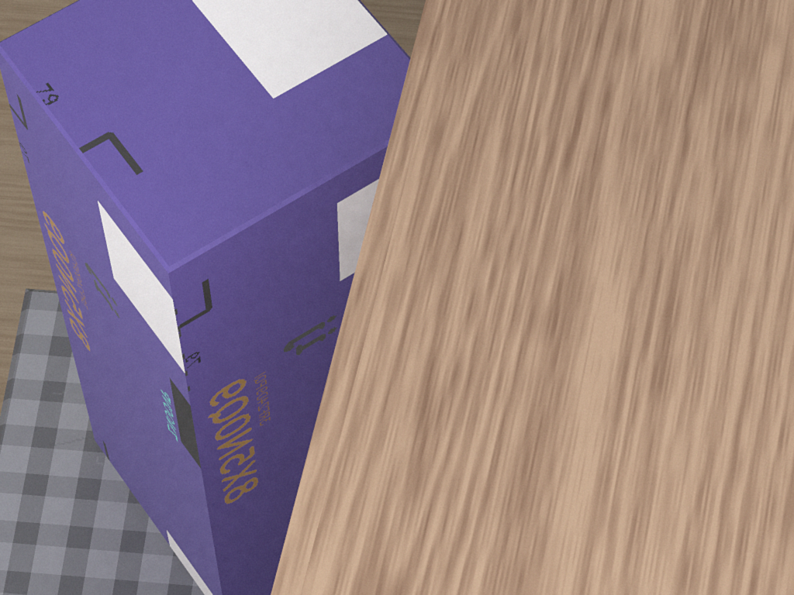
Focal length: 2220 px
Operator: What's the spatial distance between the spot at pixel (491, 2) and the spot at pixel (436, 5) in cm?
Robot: Around 0.9 cm.
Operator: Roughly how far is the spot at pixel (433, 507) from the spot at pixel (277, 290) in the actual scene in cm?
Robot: About 17.4 cm apart.
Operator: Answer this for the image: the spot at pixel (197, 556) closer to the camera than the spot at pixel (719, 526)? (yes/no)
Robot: No.
